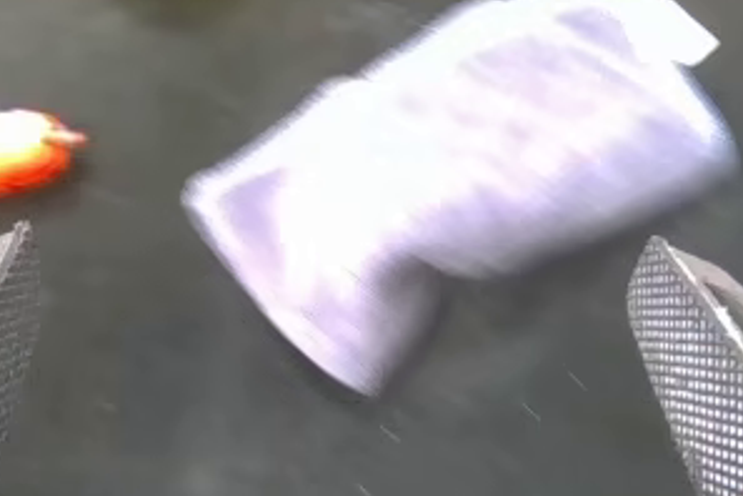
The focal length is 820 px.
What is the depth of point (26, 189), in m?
0.32
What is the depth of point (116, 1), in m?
0.34
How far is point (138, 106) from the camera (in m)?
0.33
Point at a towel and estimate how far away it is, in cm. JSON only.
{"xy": [484, 159], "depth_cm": 25.6}
